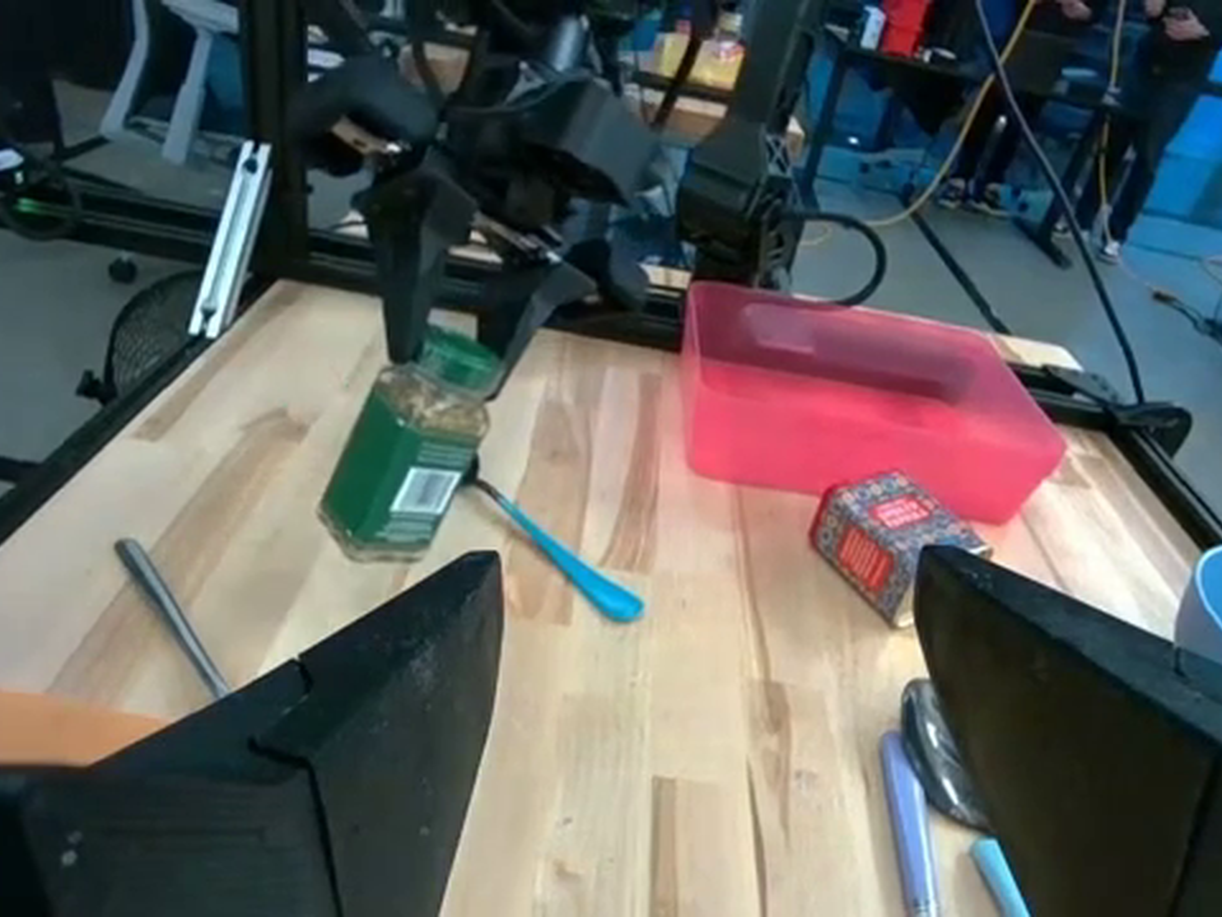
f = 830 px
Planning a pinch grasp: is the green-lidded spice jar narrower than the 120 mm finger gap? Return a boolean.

true

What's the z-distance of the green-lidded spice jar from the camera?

347 mm or so.

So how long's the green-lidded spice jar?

Estimated 106 mm.

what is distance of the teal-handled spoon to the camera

The depth is 439 mm.

